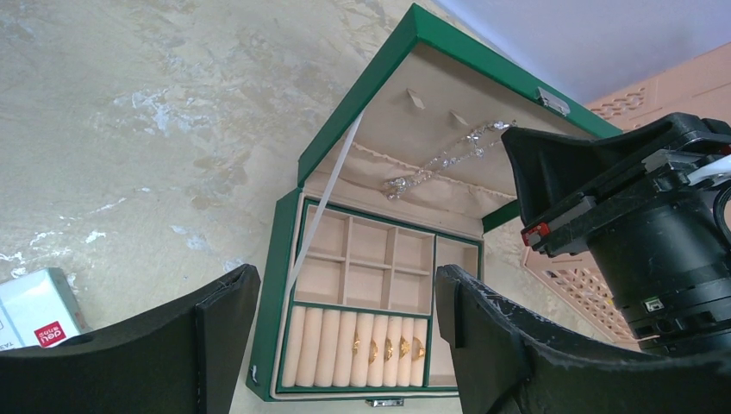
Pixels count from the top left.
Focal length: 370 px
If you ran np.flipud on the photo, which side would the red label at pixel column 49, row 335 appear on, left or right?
Left
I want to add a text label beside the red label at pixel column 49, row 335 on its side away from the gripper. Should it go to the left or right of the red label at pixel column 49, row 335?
Left
